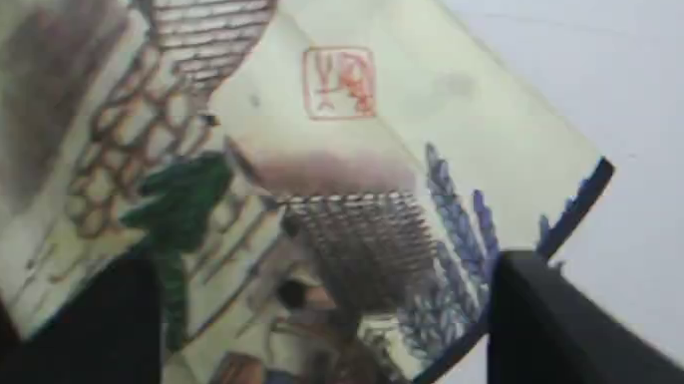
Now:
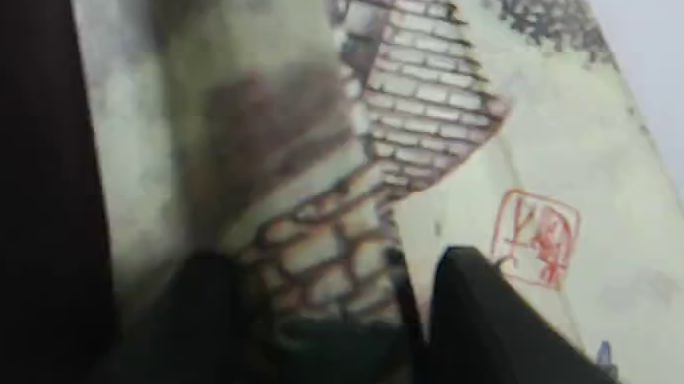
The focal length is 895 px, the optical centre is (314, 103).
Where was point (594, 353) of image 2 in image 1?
[422, 156]
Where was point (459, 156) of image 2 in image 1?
[253, 38]
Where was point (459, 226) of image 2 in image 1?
[273, 93]
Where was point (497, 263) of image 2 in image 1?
[316, 112]
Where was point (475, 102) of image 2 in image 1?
out of view
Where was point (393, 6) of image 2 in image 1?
out of view
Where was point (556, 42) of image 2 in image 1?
out of view
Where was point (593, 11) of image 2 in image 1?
out of view
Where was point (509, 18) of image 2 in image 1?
out of view
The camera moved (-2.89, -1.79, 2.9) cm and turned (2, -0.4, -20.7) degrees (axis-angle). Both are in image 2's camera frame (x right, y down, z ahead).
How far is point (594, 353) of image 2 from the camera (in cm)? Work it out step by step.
Match in image 1: (422, 156)
Lens distortion: small
With the camera's turn undone = (422, 156) rotated by (-2, 0.4, 20.7) degrees = (397, 223)
Parallax in x = 397 - 594 = -197 px
Pixels from centre = 397 - 314 = 83 px
Depth = (focal length * move right - pixels from centre * move ahead) / parallax = (895 * (-2.89) - 83 * 2.9) / (-197) = (-2586.55 - 240.7) / (-197) = -2827.25 / (-197) = 14.4 cm
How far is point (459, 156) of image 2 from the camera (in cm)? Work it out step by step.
Match in image 1: (253, 38)
Lens distortion: small
With the camera's turn undone = (253, 38) rotated by (-2, 0.4, 20.7) degrees = (281, 52)
Parallax in x = 281 - 459 = -178 px
Pixels from centre = 281 - 314 = -33 px
Depth = (focal length * move right - pixels from centre * move ahead) / parallax = (895 * (-2.89) - (-33) * 2.9) / (-178) = (-2586.55 - (-95.7)) / (-178) = -2490.85 / (-178) = 14.0 cm
